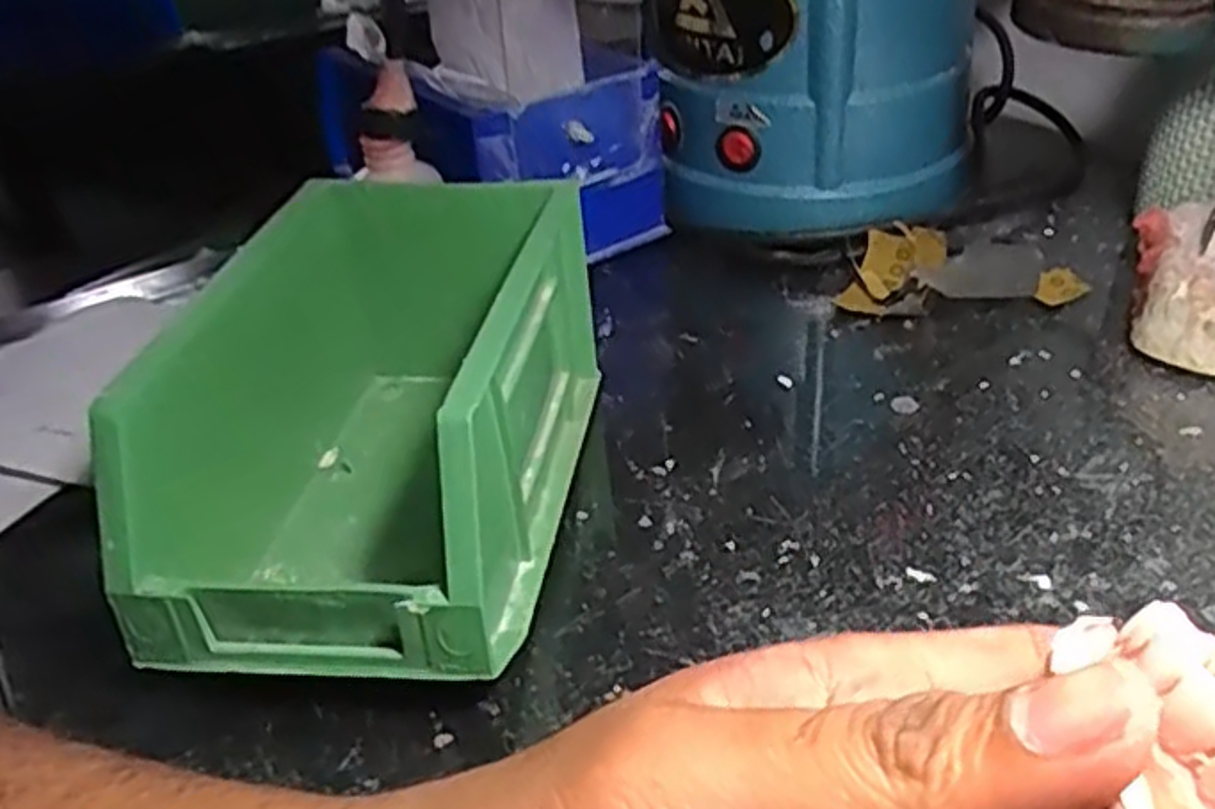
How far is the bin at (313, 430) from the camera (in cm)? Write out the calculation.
Endpoints: (90, 424), (590, 424)
Physical size ≈ 16.0 cm
Size in the image = 590 − 90 = 500 px
Focal length ≈ 1020 px
Distance from the camera = focal length × physical size / size in the image = 1020 × 16.0 / 500 = 32.6 cm
